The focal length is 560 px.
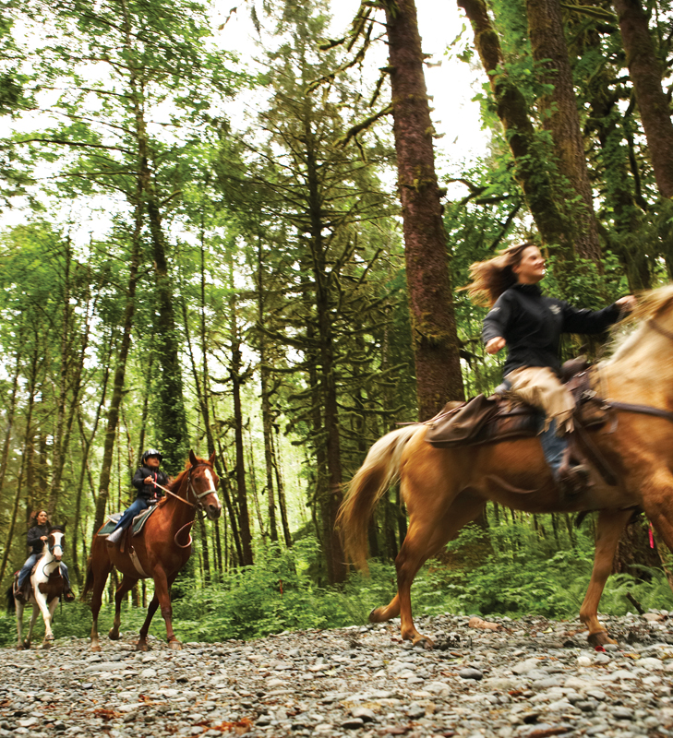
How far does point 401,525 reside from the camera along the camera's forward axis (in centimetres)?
1872

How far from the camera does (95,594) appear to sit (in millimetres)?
10305

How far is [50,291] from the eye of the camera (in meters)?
19.7

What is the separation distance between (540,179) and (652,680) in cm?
687

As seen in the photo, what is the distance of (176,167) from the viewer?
1802 cm

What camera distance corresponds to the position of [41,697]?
4.64 m

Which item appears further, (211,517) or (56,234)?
(56,234)

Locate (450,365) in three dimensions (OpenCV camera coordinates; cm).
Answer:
(174, -5, 856)

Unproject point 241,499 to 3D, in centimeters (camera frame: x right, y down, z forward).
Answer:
(-314, 431, 1839)

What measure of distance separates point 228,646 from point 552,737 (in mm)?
6244

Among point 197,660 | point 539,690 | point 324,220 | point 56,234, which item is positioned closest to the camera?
point 539,690

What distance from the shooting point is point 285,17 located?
1409 cm

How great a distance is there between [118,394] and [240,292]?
4.87 m

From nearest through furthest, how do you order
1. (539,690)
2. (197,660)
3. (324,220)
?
1. (539,690)
2. (197,660)
3. (324,220)

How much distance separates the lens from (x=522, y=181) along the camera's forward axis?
842 cm

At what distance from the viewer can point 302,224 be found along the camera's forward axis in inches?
567

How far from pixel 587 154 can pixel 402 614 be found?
40.9 feet

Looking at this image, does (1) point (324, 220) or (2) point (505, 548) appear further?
(1) point (324, 220)

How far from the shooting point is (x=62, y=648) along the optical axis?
10906 mm

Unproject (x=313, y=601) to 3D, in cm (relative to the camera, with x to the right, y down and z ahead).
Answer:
(-38, 381, 911)

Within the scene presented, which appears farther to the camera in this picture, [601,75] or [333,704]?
[601,75]

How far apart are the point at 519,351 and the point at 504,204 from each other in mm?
6697

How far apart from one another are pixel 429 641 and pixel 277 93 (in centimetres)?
1308
